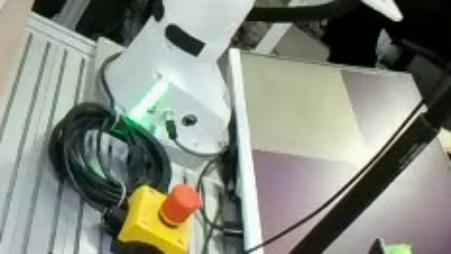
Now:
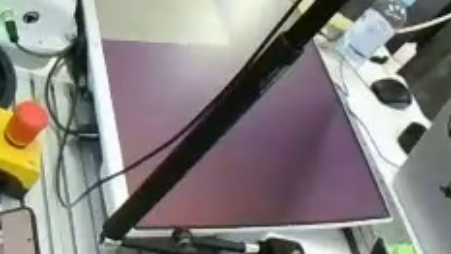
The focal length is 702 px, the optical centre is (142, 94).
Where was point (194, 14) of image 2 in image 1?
[338, 134]
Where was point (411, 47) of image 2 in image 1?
out of view
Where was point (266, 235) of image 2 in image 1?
out of view
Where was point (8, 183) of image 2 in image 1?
out of view
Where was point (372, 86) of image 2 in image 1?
out of view
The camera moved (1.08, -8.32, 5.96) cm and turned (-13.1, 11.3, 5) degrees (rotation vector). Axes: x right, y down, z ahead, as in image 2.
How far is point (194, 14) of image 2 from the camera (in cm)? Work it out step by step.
Same point in image 1: (338, 134)
Lens distortion: too large to triangulate
Estimated depth ~ 103.8 cm
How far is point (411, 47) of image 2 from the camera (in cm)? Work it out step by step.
Same point in image 1: out of view, so can't triangulate
Estimated depth ~ 131.9 cm
